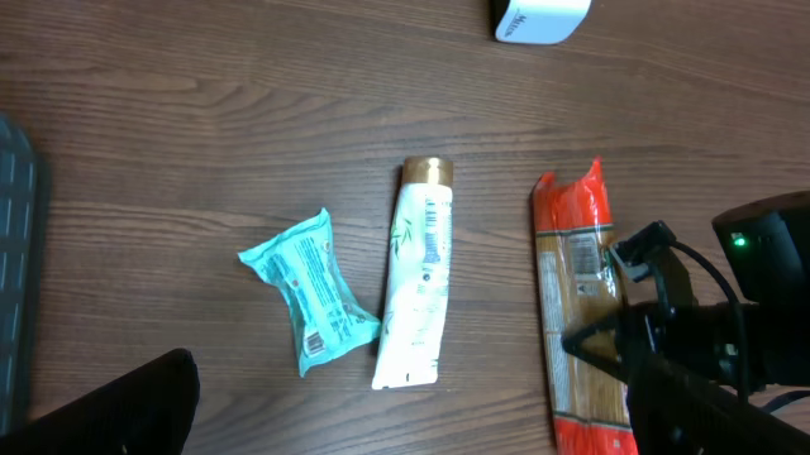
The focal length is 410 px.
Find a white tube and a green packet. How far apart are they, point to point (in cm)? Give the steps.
White tube: pixel (423, 220), depth ≈ 36.7 cm
Green packet: pixel (294, 260), depth ≈ 35.1 cm
Gap in the image plane ≈ 11.6 cm
Depth gap = 36.7 − 35.1 = 1.6 cm
Distance = √(gap in the image plane² + depth gap²) = √(11.6² + 1.6²) = 11.7 cm
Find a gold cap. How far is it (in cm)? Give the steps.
Position in the image: (425, 169)
Edges: (402, 169), (452, 172)
Span in the image = √((452 − 402)² + (172 − 169)²) = 50 px
Actual span ≈ 4.6 cm
Distance from the camera = focal length × actual span ÷ span in the image = 410 × 4.6 ÷ 50 = 37.7 cm
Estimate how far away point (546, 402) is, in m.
0.424
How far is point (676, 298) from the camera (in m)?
0.328
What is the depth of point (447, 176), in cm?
38.2
